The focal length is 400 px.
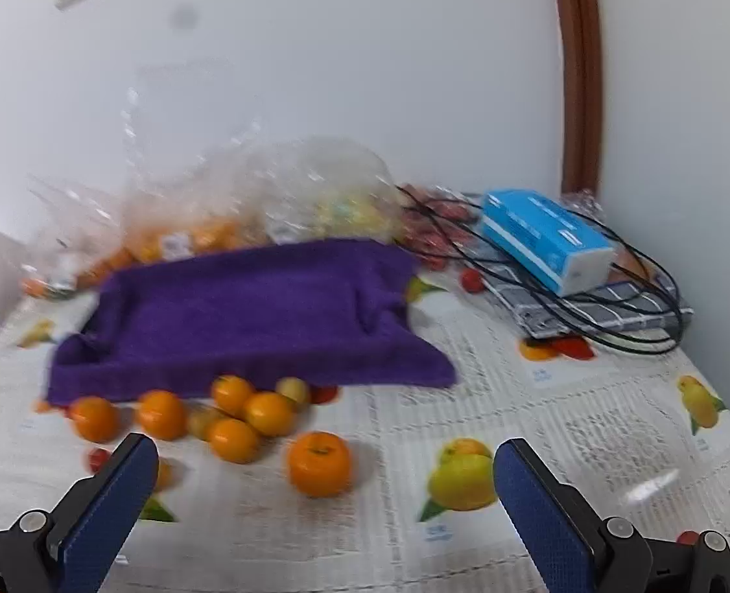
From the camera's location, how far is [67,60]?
17.38 inches

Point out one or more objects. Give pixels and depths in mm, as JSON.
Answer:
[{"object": "blue box", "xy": [545, 240], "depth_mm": 390}, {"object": "purple towel-covered tray", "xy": [240, 312], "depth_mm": 416}]

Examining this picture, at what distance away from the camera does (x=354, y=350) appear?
0.312 m

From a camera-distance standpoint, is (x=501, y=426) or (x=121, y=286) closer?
(x=501, y=426)

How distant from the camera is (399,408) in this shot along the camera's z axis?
30.0 cm

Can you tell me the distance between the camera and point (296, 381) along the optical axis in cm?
30.3

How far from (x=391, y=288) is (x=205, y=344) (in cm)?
20.1

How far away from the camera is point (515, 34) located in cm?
51.8

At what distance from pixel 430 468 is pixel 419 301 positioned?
20.2 cm

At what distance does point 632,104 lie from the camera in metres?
0.449

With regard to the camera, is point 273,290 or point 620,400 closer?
point 620,400

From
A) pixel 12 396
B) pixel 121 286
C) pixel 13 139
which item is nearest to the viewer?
pixel 12 396

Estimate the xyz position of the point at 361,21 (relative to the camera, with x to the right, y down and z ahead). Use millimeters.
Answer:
(6, -416, 499)

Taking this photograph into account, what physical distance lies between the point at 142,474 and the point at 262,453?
195mm

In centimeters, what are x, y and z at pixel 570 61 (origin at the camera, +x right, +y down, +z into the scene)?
(35.0, -39.5, 51.7)

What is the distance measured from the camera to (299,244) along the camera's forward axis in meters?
0.477

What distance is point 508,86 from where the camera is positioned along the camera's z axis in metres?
0.566

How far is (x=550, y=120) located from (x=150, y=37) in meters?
0.670
